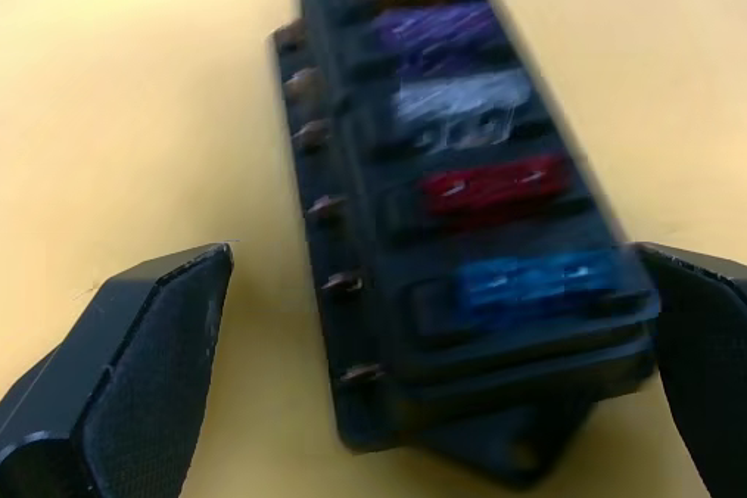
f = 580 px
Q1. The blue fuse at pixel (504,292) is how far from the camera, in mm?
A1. 78 millimeters

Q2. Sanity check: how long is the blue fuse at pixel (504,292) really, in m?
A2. 0.022 meters

